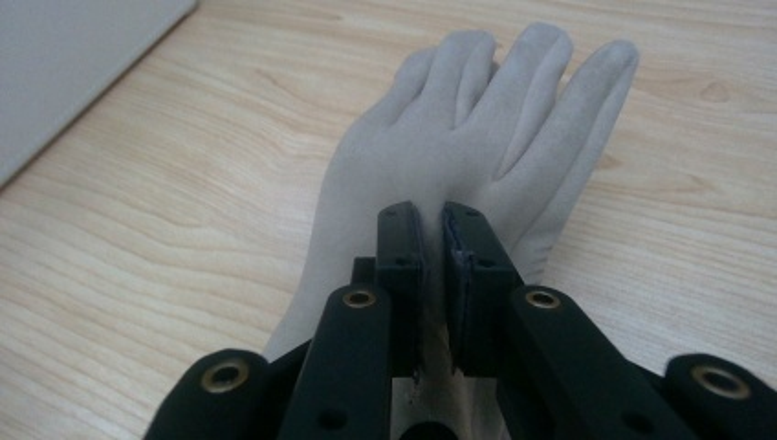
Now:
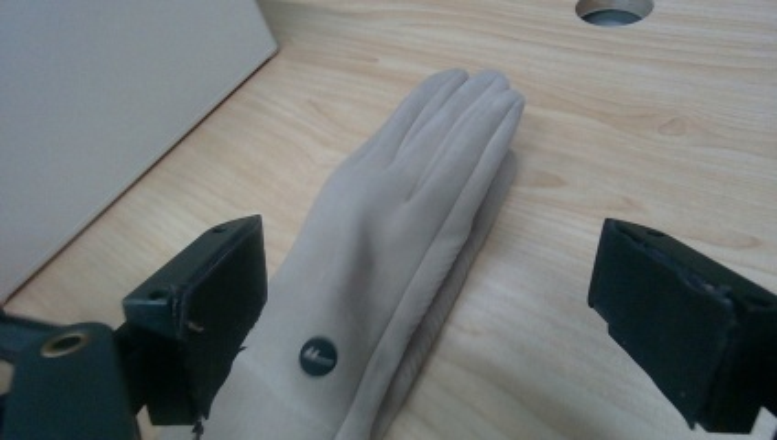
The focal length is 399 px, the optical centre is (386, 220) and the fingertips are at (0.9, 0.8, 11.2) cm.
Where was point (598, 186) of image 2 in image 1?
[658, 164]
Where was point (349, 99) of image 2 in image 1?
[314, 68]
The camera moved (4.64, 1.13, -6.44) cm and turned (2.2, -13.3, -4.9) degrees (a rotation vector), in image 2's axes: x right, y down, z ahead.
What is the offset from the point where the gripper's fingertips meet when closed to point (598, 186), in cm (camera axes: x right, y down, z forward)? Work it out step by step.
In image 1: (658, 164)
Lens distortion: small
Corrected for the turn = (658, 164) rotated by (-2.2, 13.3, 4.9) degrees = (825, 202)
Parallax in x = 825 − 598 = 227 px
Pixels from centre = 825 − 386 = 439 px
Depth = (focal length × move right − pixels from centre × move ahead) / parallax = (399 × 4.64 − 439 × (-6.44)) / 227 = (1851.36 − (-2827.16)) / 227 = 4678.52 / 227 = 20.6 cm
Right of the camera = (x − centre x) × depth / focal length = (598 − 386) × 20.6 / 399 = 10.9 cm
Down from the camera = (y − centre y) × depth / focal length = (186 − 220) × 20.6 / 399 = -1.8 cm
Offset = (right, down, depth) − fingertips = (10.9, -1.8, 20.6) − (0.9, 0.8, 11.2) = (10.0, -2.6, 9.4) cm
Between the fingers? no
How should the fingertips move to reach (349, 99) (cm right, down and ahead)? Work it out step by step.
In image 1: (314, 68)
Lens distortion: small
Corrected for the turn = (314, 68) rotated by (-2.2, 13.3, 4.9) degrees = (420, 85)
Parallax in x = 420 − 349 = 71 px
Pixels from centre = 420 − 386 = 34 px
Depth = (focal length × move right − pixels from centre × move ahead) / parallax = (399 × 4.64 − 34 × (-6.44)) / 71 = (1851.36 − (-218.96)) / 71 = 2070.32 / 71 = 29.2 cm
Right of the camera = (x − centre x) × depth / focal length = (349 − 386) × 29.2 / 399 = -2.7 cm
Down from the camera = (y − centre y) × depth / focal length = (99 − 220) × 29.2 / 399 = -8.9 cm
Offset = (right, down, depth) − fingertips = (-2.7, -8.9, 29.2) − (0.9, 0.8, 11.2) = (-3.6, -9.7, 18.0) cm
Between the fingers? no
